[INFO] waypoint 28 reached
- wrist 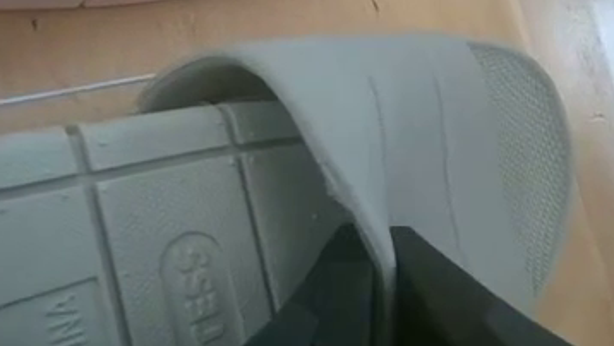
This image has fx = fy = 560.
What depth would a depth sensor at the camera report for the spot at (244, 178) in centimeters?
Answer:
10.6 centimeters
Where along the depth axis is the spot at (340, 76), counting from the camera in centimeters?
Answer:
11.0 centimeters
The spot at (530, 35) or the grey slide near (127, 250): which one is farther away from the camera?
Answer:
the spot at (530, 35)
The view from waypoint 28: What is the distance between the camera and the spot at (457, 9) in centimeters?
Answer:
18.6 centimeters
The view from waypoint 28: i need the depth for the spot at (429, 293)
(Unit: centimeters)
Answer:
7.6 centimeters
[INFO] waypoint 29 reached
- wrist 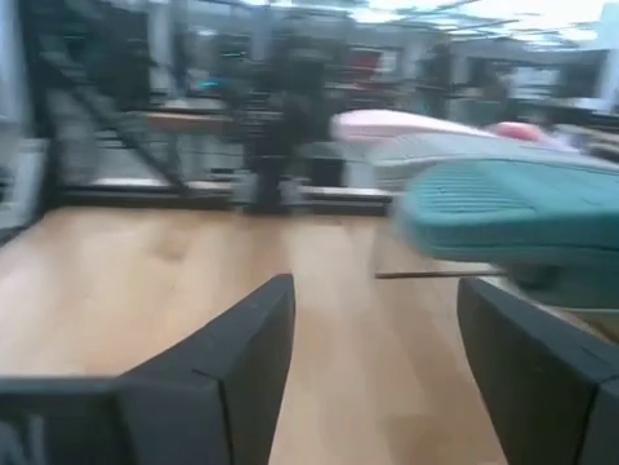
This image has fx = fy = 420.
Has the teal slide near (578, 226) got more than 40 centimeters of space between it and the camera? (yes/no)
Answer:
no
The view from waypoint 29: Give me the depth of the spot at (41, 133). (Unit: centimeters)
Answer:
67.6 centimeters
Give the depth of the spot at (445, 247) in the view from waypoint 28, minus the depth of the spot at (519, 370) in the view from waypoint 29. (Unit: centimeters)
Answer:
4.8 centimeters
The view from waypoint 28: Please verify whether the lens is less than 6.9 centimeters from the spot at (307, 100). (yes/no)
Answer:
no
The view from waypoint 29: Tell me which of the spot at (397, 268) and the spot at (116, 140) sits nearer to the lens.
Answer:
the spot at (397, 268)
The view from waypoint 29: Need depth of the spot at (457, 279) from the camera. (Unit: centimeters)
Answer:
57.2 centimeters
